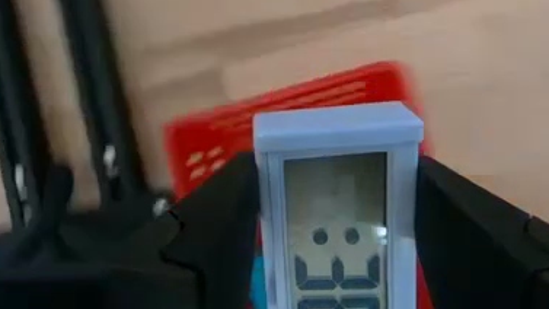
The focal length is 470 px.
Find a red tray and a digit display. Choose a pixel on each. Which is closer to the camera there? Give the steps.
Red tray: pixel (207, 136), depth ≈ 22.2 cm
Digit display: pixel (334, 184), depth ≈ 9.7 cm
Comparison: 9.7 < 22.2
Answer: digit display
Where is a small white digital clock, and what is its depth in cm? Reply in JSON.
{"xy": [337, 153], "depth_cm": 9.5}
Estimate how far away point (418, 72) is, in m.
0.260
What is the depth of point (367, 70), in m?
0.206
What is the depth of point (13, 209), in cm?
25.9
